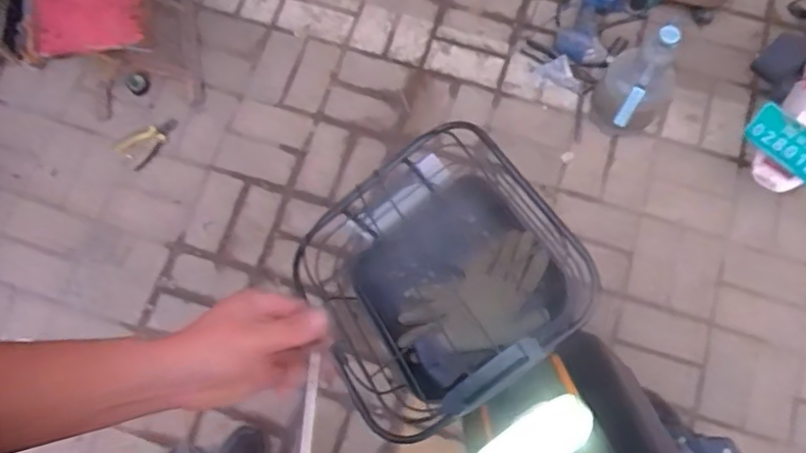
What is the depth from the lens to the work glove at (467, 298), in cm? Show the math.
Edge pixels: (399, 346), (547, 251)
Physical size across the line of sight ≈ 23.4 cm
Size in pixels = sqrt((547 - 399)^2 + (346 - 251)^2) = 176 px
Focal length ≈ 630 px
Distance from the camera = focal length * physical size / size in pixels = 630 * 23.4 / 176 = 83.8 cm
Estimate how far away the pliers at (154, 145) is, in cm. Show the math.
Edge pixels: (127, 158), (172, 118)
Physical size across the line of sight ≈ 14.3 cm
Size in pixels = sqrt((172 - 127)^2 + (158 - 118)^2) = 60 px
Distance from the camera = focal length * physical size / size in pixels = 630 * 14.3 / 60 = 150.2 cm
